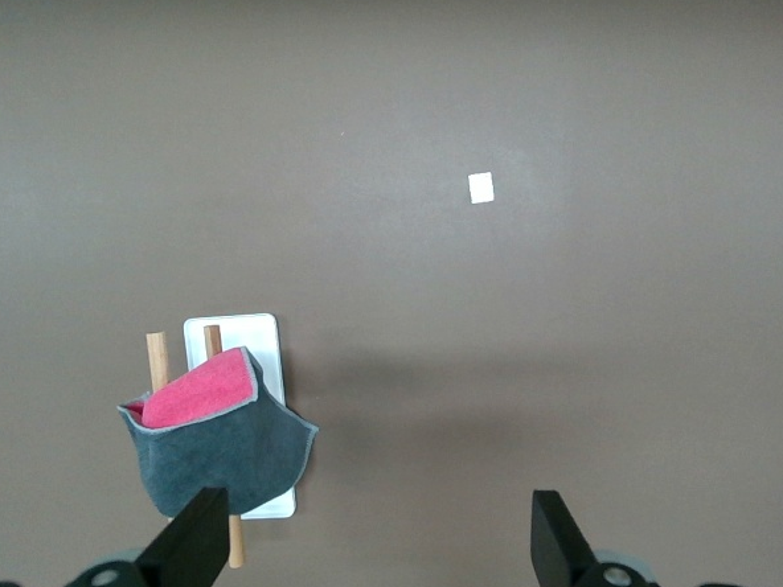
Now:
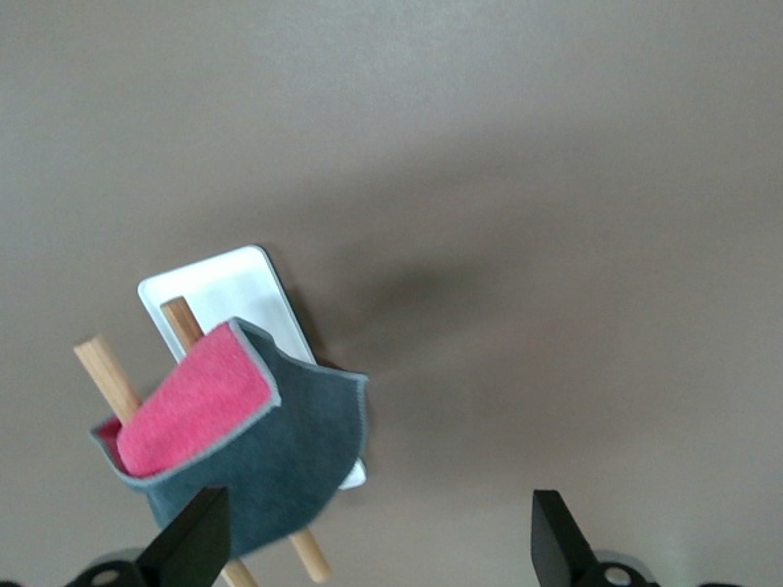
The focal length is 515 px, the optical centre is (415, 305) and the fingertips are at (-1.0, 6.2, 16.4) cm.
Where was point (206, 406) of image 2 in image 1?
[209, 392]
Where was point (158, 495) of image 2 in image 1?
[154, 448]
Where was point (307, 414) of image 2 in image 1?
[268, 436]
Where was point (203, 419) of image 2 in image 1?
[204, 400]
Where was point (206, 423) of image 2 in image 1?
[206, 403]
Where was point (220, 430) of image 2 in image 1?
[212, 409]
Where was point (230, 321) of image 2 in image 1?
[242, 348]
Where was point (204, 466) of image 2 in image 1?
[192, 437]
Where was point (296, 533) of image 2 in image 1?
[233, 516]
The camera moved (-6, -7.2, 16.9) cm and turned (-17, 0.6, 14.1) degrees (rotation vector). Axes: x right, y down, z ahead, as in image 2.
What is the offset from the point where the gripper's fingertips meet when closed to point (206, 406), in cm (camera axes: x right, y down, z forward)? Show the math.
In image 1: (209, 392)
Lens distortion: small
Without the rotation = (209, 392) rotated by (17, -0.6, -14.1) degrees = (215, 287)
Shift in y = 287 - 406 = -119 px
Pixels from centre = 287 - 305 = -18 px
Depth = (focal length * move down - pixels from centre * move ahead) / shift = (515 * (-7.2) - (-18) * 16.9) / (-119) = (-3708 - (-304.2)) / (-119) = -3403.8 / (-119) = 28.6 cm
Right of the camera = (x - centre x) * depth / focal length = (206 - 415) * 28.6 / 515 = -11.6 cm
Down from the camera = (y - centre y) * depth / focal length = (406 - 305) * 28.6 / 515 = 5.6 cm
From the fingertips = (right, down, depth) - fingertips = (-11.6, 5.6, 28.6) - (-1.0, 6.2, 16.4) = (-10.6, -0.6, 12.2) cm
Would the fingertips close on that exact spot? no
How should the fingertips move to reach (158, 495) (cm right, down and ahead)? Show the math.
In image 1: (154, 448)
Lens distortion: small
Without the rotation = (154, 448) rotated by (17, -0.6, -14.1) degrees = (184, 350)
Shift in y = 350 - 495 = -145 px
Pixels from centre = 350 - 305 = 45 px
Depth = (focal length * move down - pixels from centre * move ahead) / shift = (515 * (-7.2) - 45 * 16.9) / (-145) = (-3708 - 760.5) / (-145) = -4468.5 / (-145) = 30.8 cm
Right of the camera ~ -15.6 cm
Down from the camera ~ 11.5 cm
From the fingertips = (right, down, depth) - fingertips = (-15.6, 11.5, 30.8) - (-1.0, 6.2, 16.4) = (-14.6, 5.3, 14.4) cm
Would the fingertips close on that exact spot? no
